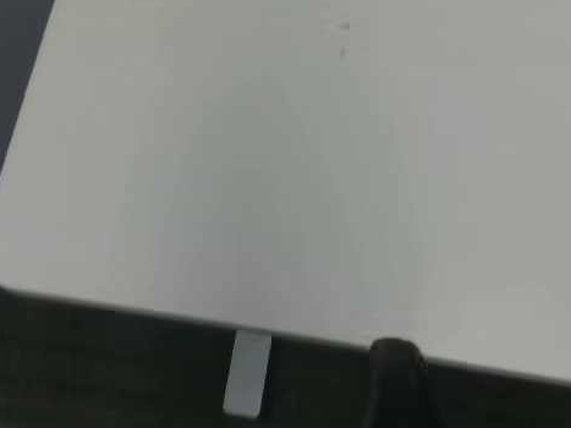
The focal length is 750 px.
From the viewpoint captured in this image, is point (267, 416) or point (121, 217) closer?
point (121, 217)

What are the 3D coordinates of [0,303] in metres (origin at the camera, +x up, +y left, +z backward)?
(-0.164, 0.517, -1.364)

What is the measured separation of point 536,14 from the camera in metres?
0.547

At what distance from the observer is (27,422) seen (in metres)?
1.289

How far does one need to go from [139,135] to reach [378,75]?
17.4 centimetres

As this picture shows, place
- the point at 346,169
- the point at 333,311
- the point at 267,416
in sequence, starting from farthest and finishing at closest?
the point at 267,416 → the point at 346,169 → the point at 333,311

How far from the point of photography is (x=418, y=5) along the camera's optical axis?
0.552m

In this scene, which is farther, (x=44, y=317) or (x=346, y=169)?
(x=44, y=317)

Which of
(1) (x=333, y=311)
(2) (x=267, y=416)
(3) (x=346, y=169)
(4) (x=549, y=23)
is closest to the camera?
(1) (x=333, y=311)

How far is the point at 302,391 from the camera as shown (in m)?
1.284

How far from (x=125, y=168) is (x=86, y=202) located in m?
0.035

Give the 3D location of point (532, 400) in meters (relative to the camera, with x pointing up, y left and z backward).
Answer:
(-0.312, -0.412, -1.261)

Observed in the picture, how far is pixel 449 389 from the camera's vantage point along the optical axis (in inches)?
50.27

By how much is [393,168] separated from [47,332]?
1.002 metres

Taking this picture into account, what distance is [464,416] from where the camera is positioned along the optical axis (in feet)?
4.134

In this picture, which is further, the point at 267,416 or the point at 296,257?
the point at 267,416

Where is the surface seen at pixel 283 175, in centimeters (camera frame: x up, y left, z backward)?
(2.6, 0.2, -51.0)

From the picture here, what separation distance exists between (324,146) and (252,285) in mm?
110

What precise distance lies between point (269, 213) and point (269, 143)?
51 mm

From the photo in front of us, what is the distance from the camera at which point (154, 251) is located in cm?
49.5

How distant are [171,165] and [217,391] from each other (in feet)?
2.778

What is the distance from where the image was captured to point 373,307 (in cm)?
47.7

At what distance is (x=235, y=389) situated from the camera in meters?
1.263
